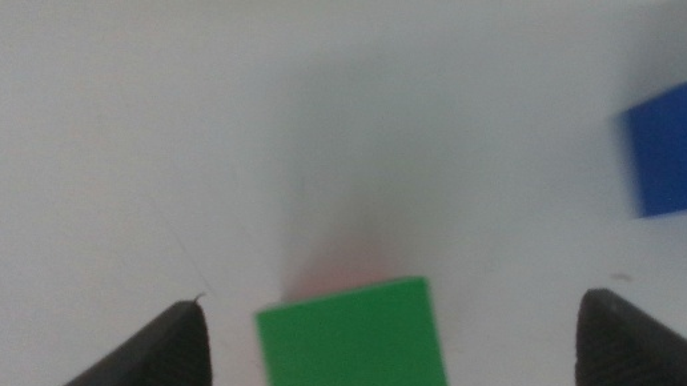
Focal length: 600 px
Input: Where is the green cube relative to my fingertips, in my own frame? Measure in m.
Output: left by 0.012 m / down by 0.040 m / forward by 0.054 m
